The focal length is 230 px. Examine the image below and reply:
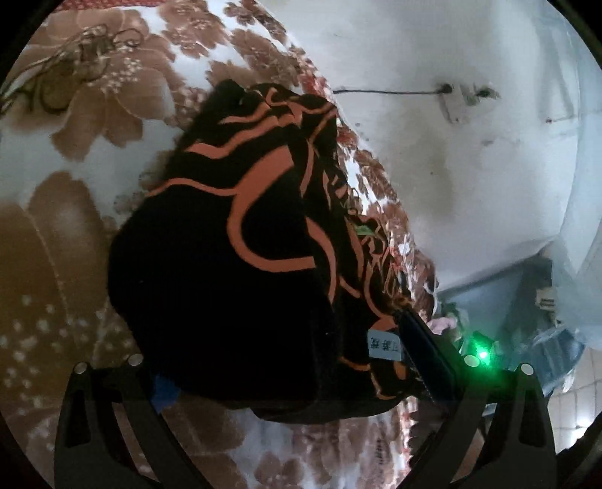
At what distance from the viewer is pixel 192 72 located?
18.2 cm

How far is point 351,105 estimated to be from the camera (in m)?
0.64

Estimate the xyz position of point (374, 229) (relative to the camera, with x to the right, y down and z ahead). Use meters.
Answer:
(0.097, -0.028, 0.314)

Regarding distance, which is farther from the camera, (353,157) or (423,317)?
(423,317)

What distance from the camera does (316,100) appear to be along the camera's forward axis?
0.695ft

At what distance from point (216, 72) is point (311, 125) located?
16.6 cm

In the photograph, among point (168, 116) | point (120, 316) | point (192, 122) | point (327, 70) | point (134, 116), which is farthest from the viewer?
point (327, 70)

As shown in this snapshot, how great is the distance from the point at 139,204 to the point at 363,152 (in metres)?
0.74

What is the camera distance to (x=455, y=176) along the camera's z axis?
0.77 m

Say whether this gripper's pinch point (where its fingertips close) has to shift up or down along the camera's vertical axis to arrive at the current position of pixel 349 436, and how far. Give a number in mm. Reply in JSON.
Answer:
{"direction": "down", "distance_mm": 213}

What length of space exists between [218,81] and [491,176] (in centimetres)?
104.0

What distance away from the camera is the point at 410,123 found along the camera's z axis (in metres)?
0.65

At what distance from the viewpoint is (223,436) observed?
103 millimetres

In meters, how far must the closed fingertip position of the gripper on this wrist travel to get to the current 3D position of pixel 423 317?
1.23

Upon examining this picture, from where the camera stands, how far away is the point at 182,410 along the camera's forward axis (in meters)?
0.09

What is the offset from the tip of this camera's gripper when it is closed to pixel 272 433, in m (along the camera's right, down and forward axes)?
(-0.025, 0.108, 0.006)

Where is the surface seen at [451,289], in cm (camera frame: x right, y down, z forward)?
(100.7, 27.6, 135.3)

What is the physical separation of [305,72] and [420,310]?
3.906 feet

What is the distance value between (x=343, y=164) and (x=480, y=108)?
0.59m

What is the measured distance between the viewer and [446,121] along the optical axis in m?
0.61

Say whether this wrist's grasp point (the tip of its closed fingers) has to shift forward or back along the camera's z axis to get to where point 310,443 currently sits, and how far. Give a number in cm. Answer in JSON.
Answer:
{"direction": "forward", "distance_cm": 4.0}

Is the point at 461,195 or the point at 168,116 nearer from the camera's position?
the point at 168,116

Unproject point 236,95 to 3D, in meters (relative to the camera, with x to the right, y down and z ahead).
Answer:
(-0.065, -0.146, 0.177)

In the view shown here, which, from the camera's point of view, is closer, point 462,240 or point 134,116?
point 134,116

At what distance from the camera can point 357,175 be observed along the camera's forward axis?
0.67 meters

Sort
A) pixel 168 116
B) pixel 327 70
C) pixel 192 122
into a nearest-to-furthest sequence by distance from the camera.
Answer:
pixel 168 116 < pixel 192 122 < pixel 327 70

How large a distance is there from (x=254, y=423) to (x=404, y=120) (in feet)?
2.79
